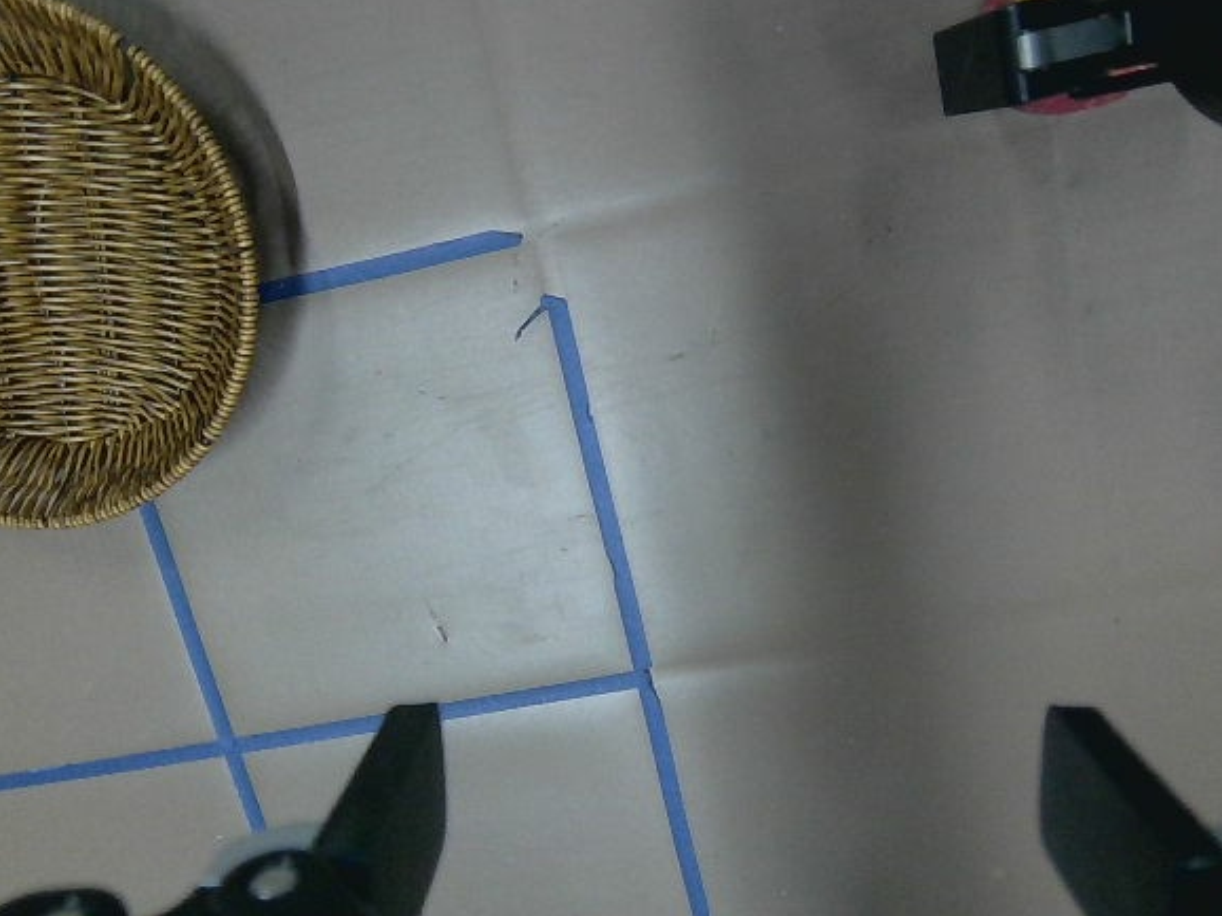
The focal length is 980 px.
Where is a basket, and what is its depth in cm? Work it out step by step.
Location: (108, 247)
Edges: (108, 28), (108, 516)
Apparent size = 516 - 28 = 488 px
True size ~ 22.3 cm
Distance = focal length * true size / apparent size = 980 * 22.3 / 488 = 44.8 cm
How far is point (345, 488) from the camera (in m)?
0.50
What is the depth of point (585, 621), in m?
0.51
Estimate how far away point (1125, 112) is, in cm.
43.3
